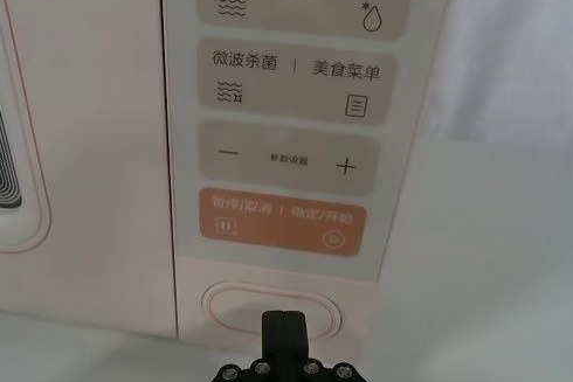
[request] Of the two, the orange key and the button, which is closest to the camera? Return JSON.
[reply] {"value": "orange key"}
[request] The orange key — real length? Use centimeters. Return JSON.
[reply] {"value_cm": 5.9}
